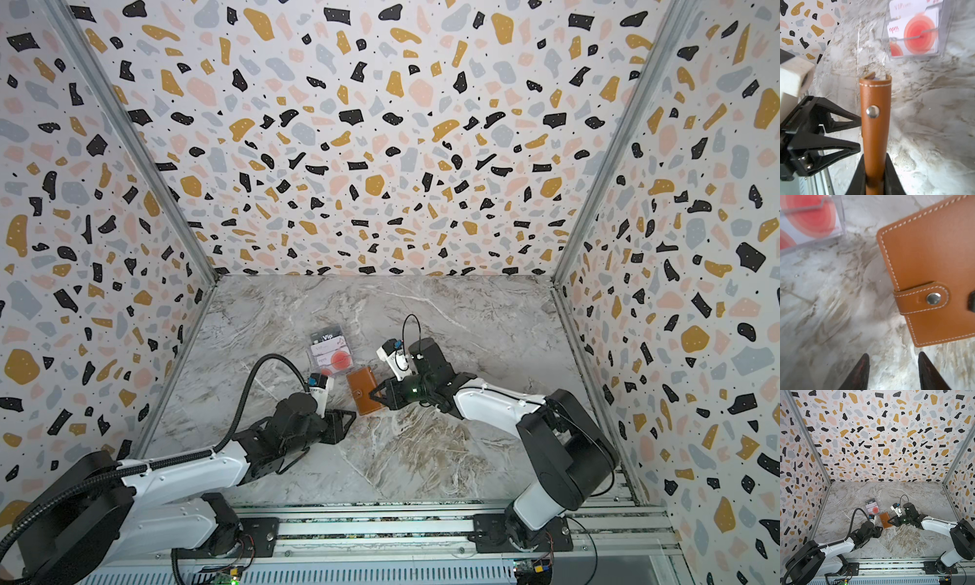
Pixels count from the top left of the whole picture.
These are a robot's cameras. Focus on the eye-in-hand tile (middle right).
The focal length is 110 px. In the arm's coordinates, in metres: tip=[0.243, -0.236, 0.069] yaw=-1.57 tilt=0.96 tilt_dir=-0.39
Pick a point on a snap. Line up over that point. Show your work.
Snap: at (934, 298)
Where the gripper would land: (872, 356)
Offset right in the picture ≈ 0.012 m
Offset up in the picture ≈ 0.041 m
Picture right, in the arm's axes = (cos(yaw), sin(yaw)) = (cos(-1.57), sin(-1.57)) = (0.001, -1.000)
Picture up, in the arm's axes = (-sin(yaw), cos(yaw)) = (1.000, 0.001)
Move = offset right × picture right + offset up × picture up = 0.012 × (0.001, -1.000) + 0.041 × (1.000, 0.001) = (0.041, -0.012) m
Goal = tip + move = (0.243, -0.236) + (0.041, -0.012) = (0.284, -0.248) m
Distance to move = √(0.041² + (-0.012)²) = 0.043 m
Lined up before the move (within 0.02 m)? 0.043 ≥ 0.02, so no
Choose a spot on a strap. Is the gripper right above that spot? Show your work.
Strap: at (908, 299)
Where the gripper would land: (872, 356)
Offset right in the picture ≈ -0.002 m
Offset up in the picture ≈ 0.042 m
Picture right, in the arm's axes = (cos(yaw), sin(yaw)) = (cos(-1.57), sin(-1.57)) = (0.001, -1.000)
Picture up, in the arm's axes = (-sin(yaw), cos(yaw)) = (1.000, 0.001)
Move = offset right × picture right + offset up × picture up = -0.002 × (0.001, -1.000) + 0.042 × (1.000, 0.001) = (0.042, 0.002) m
Goal = tip + move = (0.243, -0.236) + (0.042, 0.002) = (0.285, -0.234) m
Distance to move = √(0.042² + 0.002²) = 0.042 m
Lined up (within 0.02 m)? 0.042 ≥ 0.02, so no
